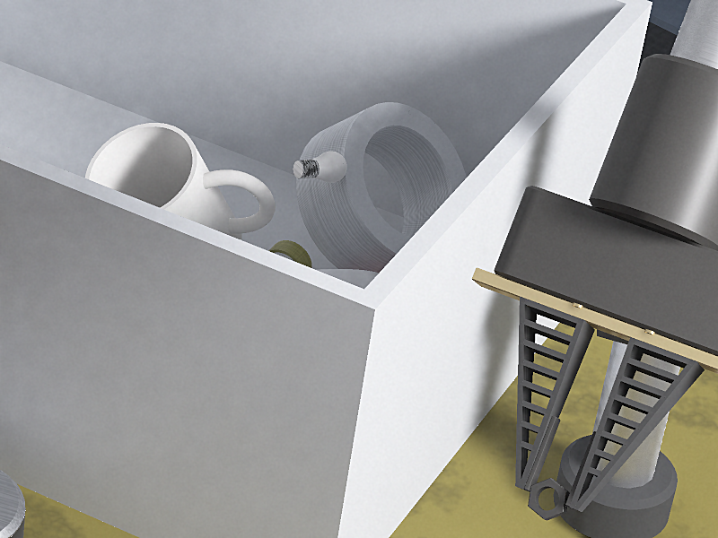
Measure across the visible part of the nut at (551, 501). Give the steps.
True size ≈ 1.9 cm
Opposite edges: (531, 485), (565, 513)
Apparent size = √((565 - 531)² + (513 - 485)²) = 44 px
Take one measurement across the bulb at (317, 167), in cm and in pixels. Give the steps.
True size ≈ 3.4 cm
Opposite edges: (293, 167), (346, 167)
Apparent size = 346 - 293 = 53 px
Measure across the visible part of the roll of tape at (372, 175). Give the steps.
True size ≈ 11.4 cm
Opposite edges: (313, 240), (427, 116)
Apparent size = √((427 - 313)² + (240 - 116)²) = 168 px
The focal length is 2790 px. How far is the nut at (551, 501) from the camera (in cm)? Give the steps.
Distance from the camera = focal length · true size / apparent size = 2790 · 1.9 / 44 = 120.5 cm
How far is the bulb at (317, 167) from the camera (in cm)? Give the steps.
Distance from the camera = focal length · true size / apparent size = 2790 · 3.4 / 53 = 179.0 cm
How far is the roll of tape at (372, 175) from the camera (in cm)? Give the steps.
Distance from the camera = focal length · true size / apparent size = 2790 · 11.4 / 168 = 189.3 cm
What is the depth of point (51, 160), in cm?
192.0
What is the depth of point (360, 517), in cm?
157.7
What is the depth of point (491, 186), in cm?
157.7
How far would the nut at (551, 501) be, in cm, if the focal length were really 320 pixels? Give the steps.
Distance from the camera = focal length · true size / apparent size = 320 · 1.9 / 44 = 13.8 cm
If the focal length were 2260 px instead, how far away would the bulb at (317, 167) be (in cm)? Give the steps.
Distance from the camera = focal length · true size / apparent size = 2260 · 3.4 / 53 = 145.0 cm
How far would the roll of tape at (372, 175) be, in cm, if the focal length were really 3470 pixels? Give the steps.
Distance from the camera = focal length · true size / apparent size = 3470 · 11.4 / 168 = 235.5 cm
